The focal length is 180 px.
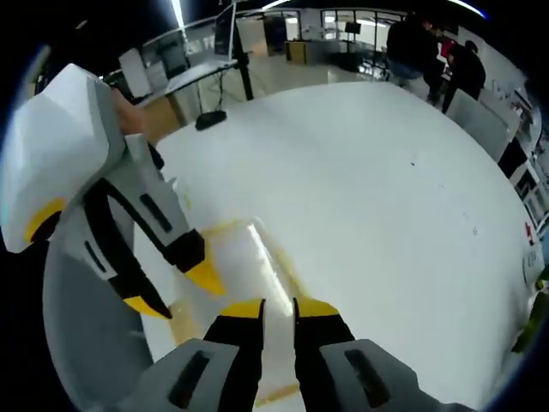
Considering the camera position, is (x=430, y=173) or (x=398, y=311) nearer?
(x=398, y=311)

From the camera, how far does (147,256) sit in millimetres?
255

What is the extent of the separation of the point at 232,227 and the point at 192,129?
40.5 cm

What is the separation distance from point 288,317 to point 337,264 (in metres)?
0.092

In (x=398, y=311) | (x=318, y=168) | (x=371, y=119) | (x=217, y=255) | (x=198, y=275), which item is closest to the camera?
(x=198, y=275)

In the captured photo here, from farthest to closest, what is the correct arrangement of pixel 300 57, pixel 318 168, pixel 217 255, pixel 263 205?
pixel 300 57, pixel 318 168, pixel 263 205, pixel 217 255

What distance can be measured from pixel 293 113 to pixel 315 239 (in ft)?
1.241

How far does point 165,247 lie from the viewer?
0.315 feet

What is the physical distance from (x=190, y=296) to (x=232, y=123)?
17.65 inches

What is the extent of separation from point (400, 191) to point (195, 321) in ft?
1.289

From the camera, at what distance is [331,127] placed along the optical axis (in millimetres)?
404

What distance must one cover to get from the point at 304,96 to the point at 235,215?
1.650 ft

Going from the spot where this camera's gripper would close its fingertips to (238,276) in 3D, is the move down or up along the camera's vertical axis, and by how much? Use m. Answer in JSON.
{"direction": "down", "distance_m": 0.033}

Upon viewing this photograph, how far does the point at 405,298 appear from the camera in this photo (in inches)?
7.10

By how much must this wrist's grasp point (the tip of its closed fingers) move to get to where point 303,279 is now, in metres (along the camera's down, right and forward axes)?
(0.032, 0.022, 0.091)

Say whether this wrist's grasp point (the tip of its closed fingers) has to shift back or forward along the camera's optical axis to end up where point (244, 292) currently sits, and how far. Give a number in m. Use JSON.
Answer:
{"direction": "forward", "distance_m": 0.088}

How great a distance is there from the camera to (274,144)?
37.9 cm

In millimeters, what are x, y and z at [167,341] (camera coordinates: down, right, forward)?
(188, -158, 174)

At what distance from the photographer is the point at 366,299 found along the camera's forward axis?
191mm

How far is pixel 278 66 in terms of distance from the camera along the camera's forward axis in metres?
3.529

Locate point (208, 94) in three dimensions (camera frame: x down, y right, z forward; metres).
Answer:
(-0.640, -0.382, 0.802)

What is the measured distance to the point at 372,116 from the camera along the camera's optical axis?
43.9cm

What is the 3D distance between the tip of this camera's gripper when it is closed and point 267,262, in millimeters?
113

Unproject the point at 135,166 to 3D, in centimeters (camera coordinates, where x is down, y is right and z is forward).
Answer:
(-2.3, -7.4, 7.2)

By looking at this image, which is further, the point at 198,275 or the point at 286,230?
the point at 286,230

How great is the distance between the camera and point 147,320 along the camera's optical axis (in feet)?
0.624

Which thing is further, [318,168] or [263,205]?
[318,168]
